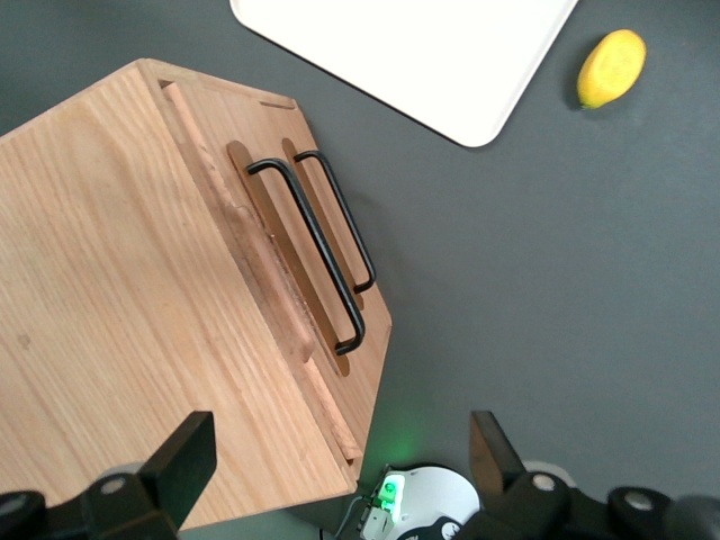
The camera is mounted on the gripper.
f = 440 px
[request] How far away does the spot at pixel <412, 104> sit from the point where this was shot?
a: 21.6 in b: 9.9 in
[reply] a
[request] Range to the spot at pixel <448, 327>?
a: 25.2 in b: 48.6 in
[reply] a
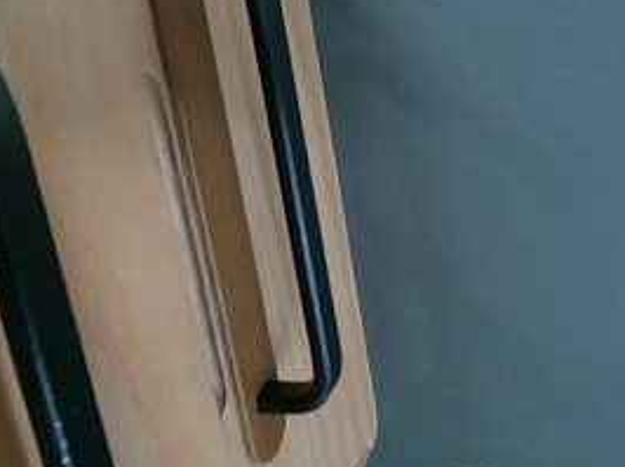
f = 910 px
[request] How far away does the spot at pixel <106, 80> sit from the point where this was shot?
a: 5.3 in b: 1.6 in c: 9.6 in d: 3.0 in
[reply] c
[request] Range to the spot at pixel <391, 66>?
a: 42.5 in b: 9.8 in c: 26.0 in d: 16.0 in
[reply] d
